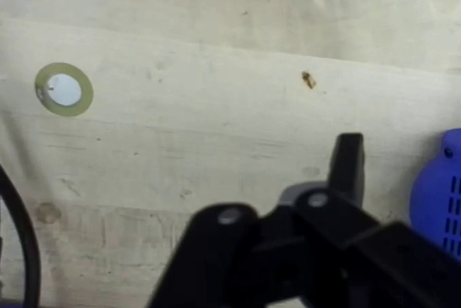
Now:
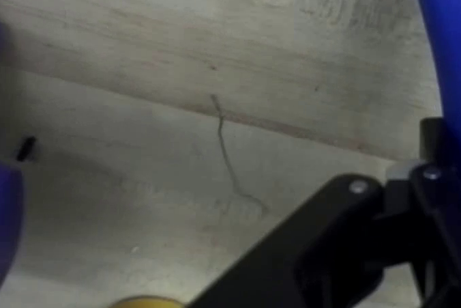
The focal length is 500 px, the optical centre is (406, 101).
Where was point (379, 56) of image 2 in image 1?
hidden
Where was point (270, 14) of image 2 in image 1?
hidden
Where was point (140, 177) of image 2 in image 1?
out of view
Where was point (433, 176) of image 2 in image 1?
on the gripper
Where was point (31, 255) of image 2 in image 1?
out of view
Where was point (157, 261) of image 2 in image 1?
out of view
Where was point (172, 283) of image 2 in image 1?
out of view
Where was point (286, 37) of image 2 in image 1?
hidden
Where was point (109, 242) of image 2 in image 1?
out of view
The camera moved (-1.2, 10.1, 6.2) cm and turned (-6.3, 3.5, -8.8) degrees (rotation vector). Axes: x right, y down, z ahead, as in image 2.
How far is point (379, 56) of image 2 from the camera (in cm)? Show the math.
Match in image 1: hidden, so can't triangulate
Depth ≈ 23.2 cm
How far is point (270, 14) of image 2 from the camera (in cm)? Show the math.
Match in image 1: hidden, so can't triangulate
Depth ≈ 22.2 cm
